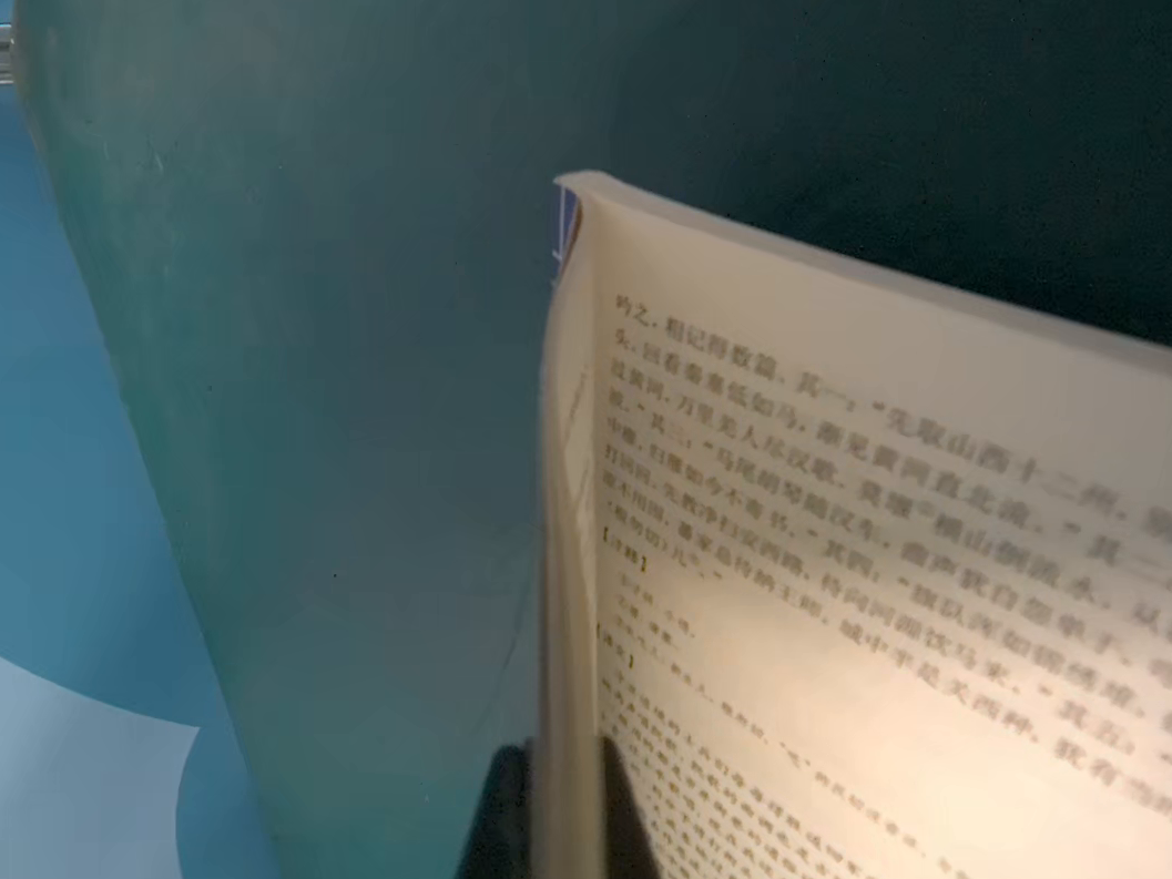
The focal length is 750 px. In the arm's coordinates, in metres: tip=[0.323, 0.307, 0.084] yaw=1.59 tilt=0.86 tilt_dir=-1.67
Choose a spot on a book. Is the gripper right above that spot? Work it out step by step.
Book: pixel (1070, 650)
Where the gripper would land: (803, 593)
Gap right in the image ≈ 0.038 m
Gap up in the image ≈ 0.012 m (measured parallel to the ground, though from here the point appears below the landing spot)
Image right, in the arm's axes = (cos(yaw), sin(yaw)) = (cos(1.59), sin(1.59)) = (-0.019, 1.000)
Image up, in the arm's axes = (-sin(yaw), cos(yaw)) = (-1.000, -0.019)
Move = gap right × image right + gap up × image up = 0.038 × (-0.019, 1.000) + 0.012 × (-1.000, -0.019) = (-0.013, 0.038) m
New position = tip + move = (0.323, 0.307) + (-0.013, 0.038) = (0.310, 0.345) m
Distance to move = √((-0.013)² + 0.038²) = 0.040 m
Lined up (within 0.02 m)? 0.040 ≥ 0.02, so no
